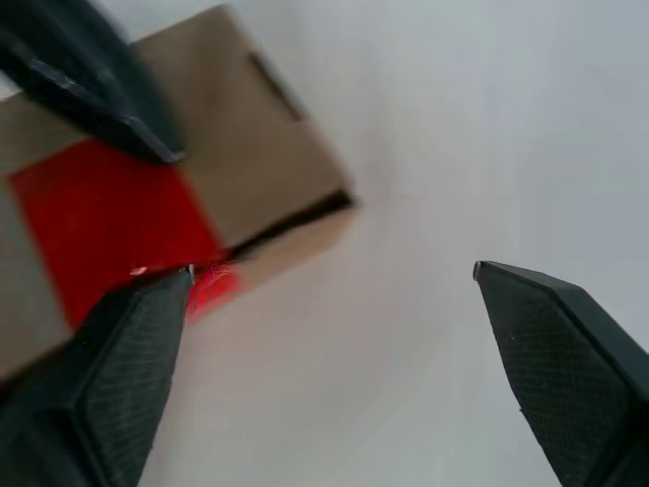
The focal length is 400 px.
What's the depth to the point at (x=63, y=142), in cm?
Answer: It's about 13.0 cm away.
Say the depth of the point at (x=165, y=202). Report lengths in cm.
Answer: The depth is 12.7 cm.
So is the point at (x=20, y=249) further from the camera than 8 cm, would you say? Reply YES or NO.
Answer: YES
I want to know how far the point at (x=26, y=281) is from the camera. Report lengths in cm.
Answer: It's 11.9 cm away.
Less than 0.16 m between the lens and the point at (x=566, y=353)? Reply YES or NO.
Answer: YES
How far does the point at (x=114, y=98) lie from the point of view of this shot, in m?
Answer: The camera is 0.108 m from the point at (x=114, y=98).
